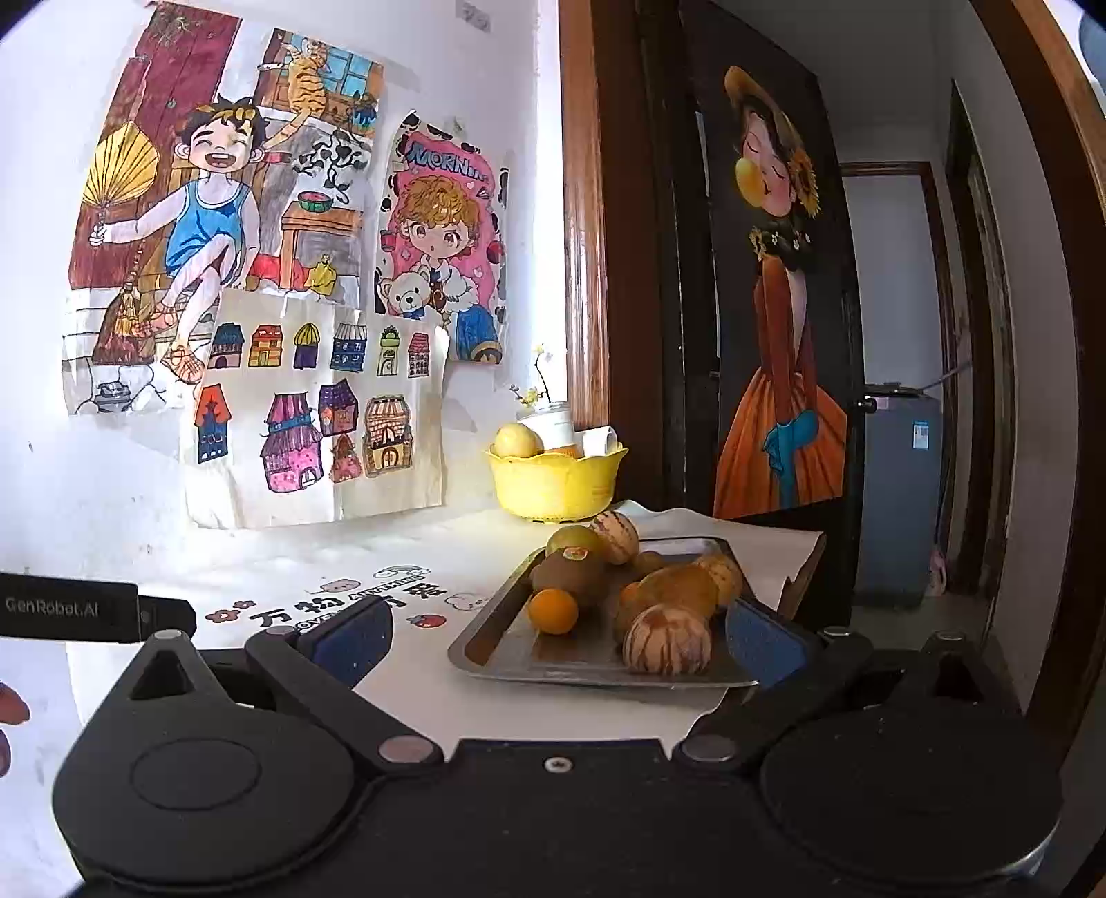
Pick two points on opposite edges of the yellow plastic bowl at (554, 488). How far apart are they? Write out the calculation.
Actual size ≈ 16.8 cm
Edges: (495, 485), (614, 482)
Size in pixels = √((614 - 495)² + (485 - 482)²) = 119 px
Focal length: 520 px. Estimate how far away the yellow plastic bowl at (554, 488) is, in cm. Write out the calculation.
Distance = focal length · actual size / size in pixels = 520 · 16.8 / 119 = 73.4 cm
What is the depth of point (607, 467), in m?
0.717
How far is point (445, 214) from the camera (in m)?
0.701
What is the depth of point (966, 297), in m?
1.754
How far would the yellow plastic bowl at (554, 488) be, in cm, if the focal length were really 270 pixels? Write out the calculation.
Distance = focal length · actual size / size in pixels = 270 · 16.8 / 119 = 38.1 cm
